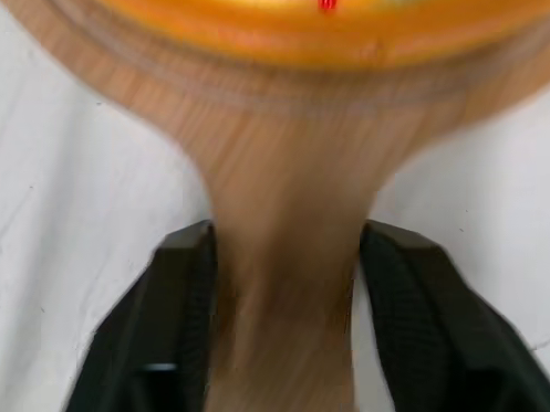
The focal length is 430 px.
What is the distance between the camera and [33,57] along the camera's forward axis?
0.108 meters

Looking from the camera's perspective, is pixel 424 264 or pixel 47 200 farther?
pixel 47 200

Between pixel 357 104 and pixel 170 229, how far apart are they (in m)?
0.053

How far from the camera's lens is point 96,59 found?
9.7cm

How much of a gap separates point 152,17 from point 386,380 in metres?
0.083

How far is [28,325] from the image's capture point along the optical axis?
0.101 m

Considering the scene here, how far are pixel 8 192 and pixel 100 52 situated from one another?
4.2 cm

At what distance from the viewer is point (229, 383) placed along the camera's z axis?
0.300 ft

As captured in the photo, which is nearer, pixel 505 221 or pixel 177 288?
pixel 177 288

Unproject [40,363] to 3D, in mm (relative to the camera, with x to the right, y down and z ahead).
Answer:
(-56, 38, 101)

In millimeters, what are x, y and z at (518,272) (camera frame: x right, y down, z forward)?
(59, 16, 108)

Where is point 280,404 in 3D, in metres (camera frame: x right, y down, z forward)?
(0.001, 0.041, 0.091)

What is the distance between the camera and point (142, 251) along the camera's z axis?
0.343 ft

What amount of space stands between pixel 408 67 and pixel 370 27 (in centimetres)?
1.5

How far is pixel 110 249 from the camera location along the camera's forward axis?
0.342 feet

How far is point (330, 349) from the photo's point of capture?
0.092 meters

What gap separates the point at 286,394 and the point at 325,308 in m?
0.020

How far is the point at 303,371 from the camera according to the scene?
0.091m

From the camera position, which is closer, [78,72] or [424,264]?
[424,264]

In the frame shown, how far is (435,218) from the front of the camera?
4.29 inches

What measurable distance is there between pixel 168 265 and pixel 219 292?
0.022 metres
